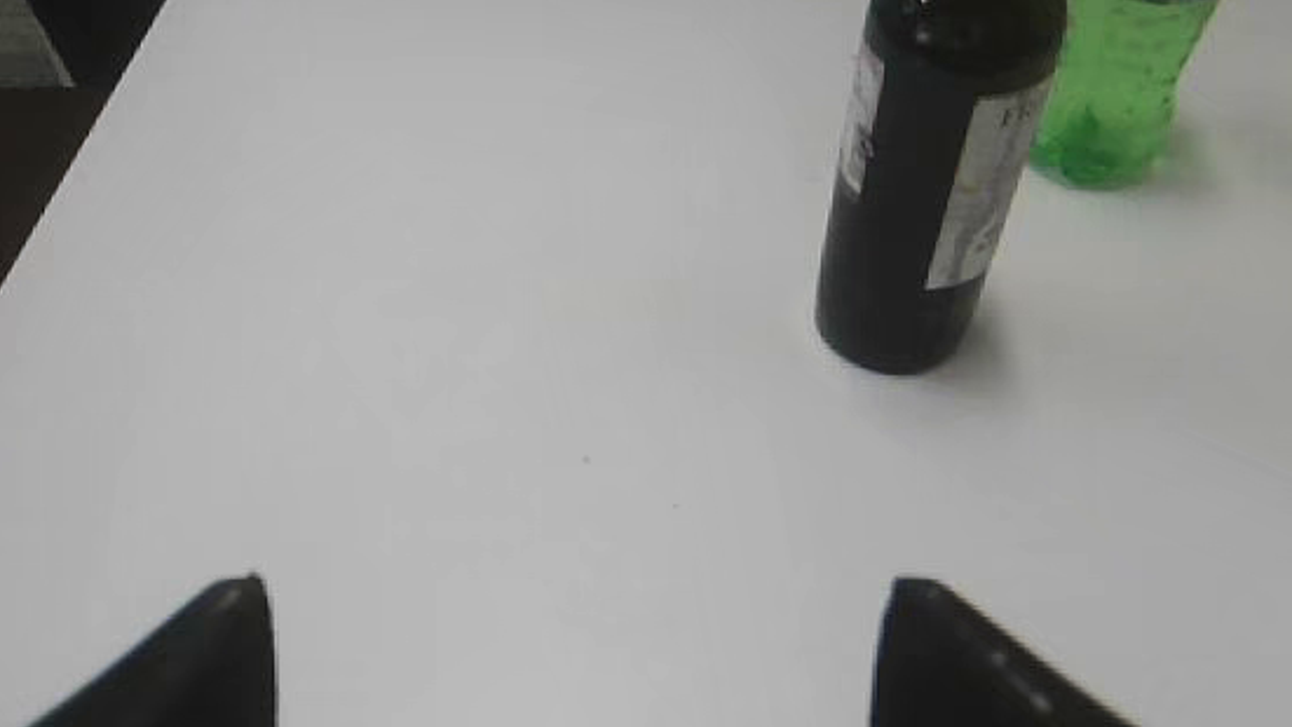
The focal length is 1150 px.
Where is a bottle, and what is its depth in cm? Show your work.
Pixel: (967, 17)
Opposite edges: (857, 68), (1037, 118)
Apparent span = √((1037 - 857)² + (118 - 68)²) = 187 px
Actual span ≈ 5.6 cm
Distance from the camera = focal length · actual span / apparent span = 1150 · 5.6 / 187 = 34.4 cm
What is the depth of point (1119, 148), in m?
0.48
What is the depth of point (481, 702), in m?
0.35
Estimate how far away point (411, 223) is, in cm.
50.1
